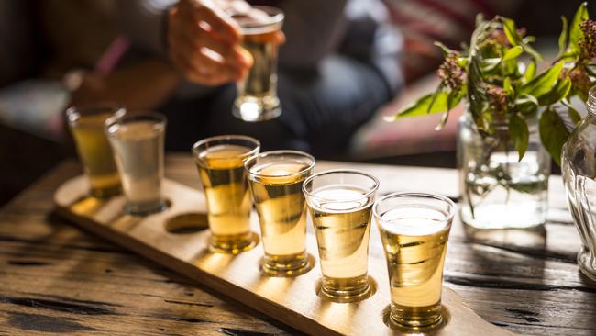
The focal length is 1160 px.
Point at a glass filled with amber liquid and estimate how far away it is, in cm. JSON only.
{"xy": [415, 255], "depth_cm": 83.0}
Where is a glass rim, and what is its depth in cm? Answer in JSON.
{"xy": [415, 195], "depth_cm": 87.4}
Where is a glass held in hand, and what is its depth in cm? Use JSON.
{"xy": [262, 66], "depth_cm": 113.8}
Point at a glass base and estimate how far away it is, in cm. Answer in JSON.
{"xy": [287, 264], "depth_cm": 95.3}
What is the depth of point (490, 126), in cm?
98.7
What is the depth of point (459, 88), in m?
0.962
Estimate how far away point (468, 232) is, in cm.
102.1
